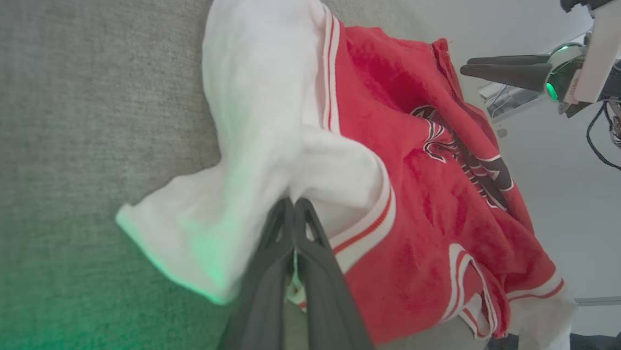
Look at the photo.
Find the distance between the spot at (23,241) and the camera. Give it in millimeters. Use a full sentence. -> Relative to the camera, the spot at (23,241) sits at a depth of 68 mm.
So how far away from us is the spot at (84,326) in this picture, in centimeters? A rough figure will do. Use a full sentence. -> Measured from the camera, the spot at (84,326) is 7 cm away.
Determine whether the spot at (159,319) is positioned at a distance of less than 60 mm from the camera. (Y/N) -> N
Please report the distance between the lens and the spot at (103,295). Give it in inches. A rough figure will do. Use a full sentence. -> Seen from the camera, the spot at (103,295) lies at a depth of 3 in.
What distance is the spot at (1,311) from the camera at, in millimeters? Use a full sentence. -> The estimated depth of the spot at (1,311) from the camera is 63 mm.
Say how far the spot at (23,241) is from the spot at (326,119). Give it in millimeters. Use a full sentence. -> From the spot at (23,241) to the spot at (326,119) it is 139 mm.
